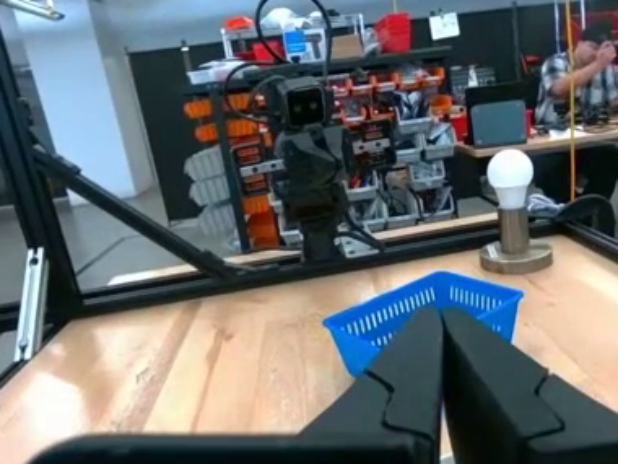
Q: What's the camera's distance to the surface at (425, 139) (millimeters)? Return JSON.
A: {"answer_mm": 2186}
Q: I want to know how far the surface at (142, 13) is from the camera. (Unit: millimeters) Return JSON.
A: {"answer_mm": 4622}
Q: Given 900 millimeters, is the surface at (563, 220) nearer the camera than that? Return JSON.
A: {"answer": true}
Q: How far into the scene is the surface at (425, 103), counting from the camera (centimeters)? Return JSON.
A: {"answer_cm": 218.9}
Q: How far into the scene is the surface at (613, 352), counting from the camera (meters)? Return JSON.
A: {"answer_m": 0.425}
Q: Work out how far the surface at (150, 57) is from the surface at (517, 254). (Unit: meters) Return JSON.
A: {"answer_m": 3.883}
